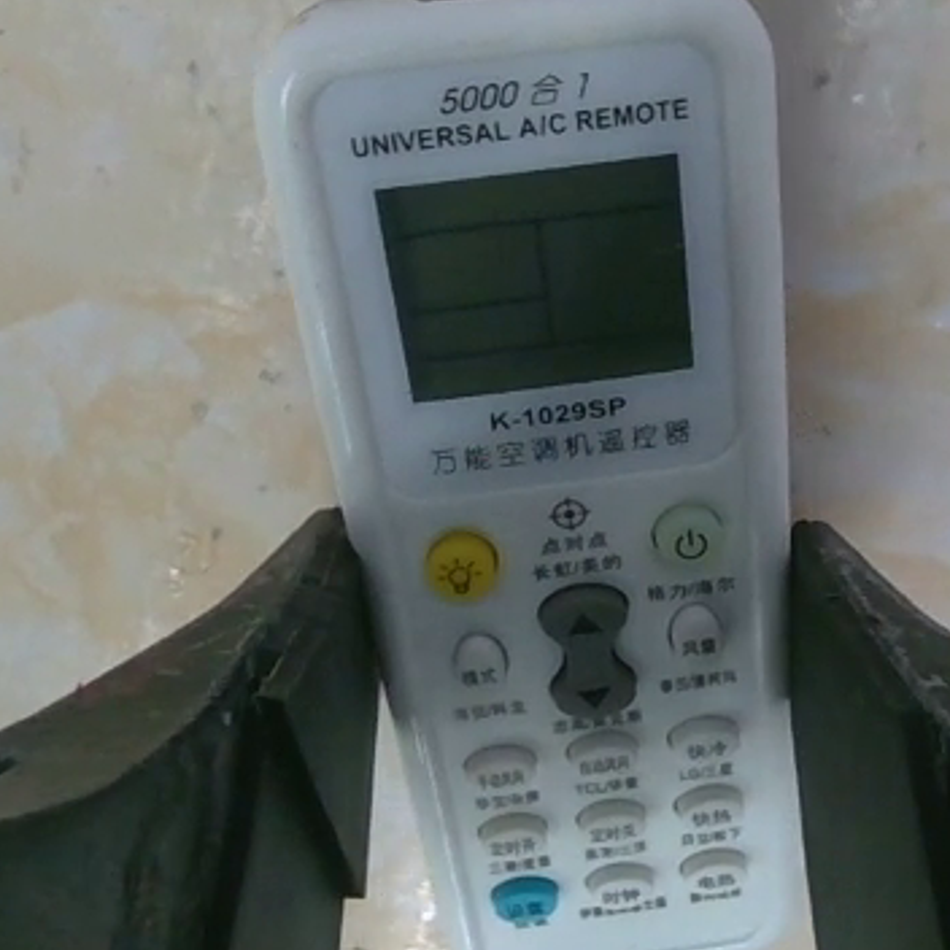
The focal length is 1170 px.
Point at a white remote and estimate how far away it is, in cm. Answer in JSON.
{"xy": [519, 130], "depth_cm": 11.0}
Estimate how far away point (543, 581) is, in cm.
13.0
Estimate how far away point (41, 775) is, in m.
0.068
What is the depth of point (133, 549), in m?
0.155
